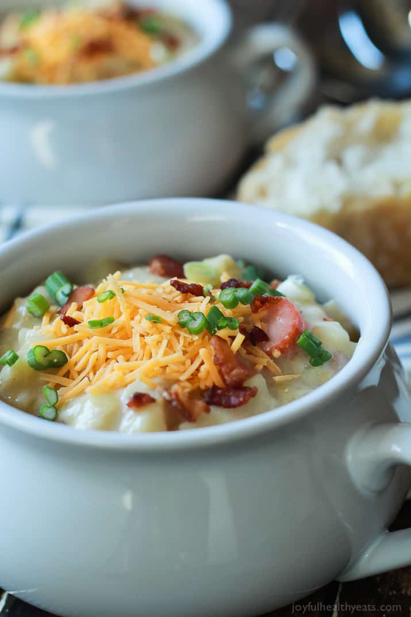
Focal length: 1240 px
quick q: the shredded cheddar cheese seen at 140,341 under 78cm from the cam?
Yes
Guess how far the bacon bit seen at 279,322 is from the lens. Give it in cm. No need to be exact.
Maybe 34cm.
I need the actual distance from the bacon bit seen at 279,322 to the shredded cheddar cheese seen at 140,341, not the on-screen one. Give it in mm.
Best guess: 40mm.
